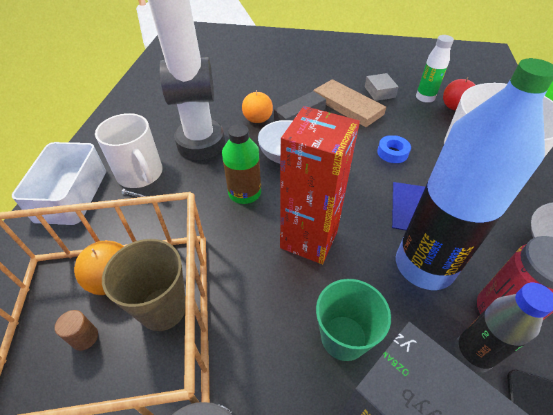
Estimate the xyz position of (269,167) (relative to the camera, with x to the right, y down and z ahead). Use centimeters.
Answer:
(-1.2, -7.4, 68.1)

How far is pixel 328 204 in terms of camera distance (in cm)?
44.4

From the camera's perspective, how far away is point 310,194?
44.6 cm

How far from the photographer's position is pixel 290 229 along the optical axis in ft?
1.694

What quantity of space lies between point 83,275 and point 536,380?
0.567 metres

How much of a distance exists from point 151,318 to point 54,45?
2554 millimetres

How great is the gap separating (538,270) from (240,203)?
0.418 meters

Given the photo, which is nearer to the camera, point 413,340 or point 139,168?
point 413,340

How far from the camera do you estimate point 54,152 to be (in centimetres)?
65.1

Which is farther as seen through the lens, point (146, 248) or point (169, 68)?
point (169, 68)

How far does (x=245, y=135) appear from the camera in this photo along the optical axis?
1.759 ft

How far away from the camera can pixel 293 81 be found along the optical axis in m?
0.871

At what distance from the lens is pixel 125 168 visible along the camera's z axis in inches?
24.13

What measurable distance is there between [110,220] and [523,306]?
571 mm

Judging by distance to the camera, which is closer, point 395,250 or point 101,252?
point 101,252

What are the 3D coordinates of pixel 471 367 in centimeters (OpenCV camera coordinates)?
(23.6, 19.4, 44.4)

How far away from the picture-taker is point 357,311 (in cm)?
47.3
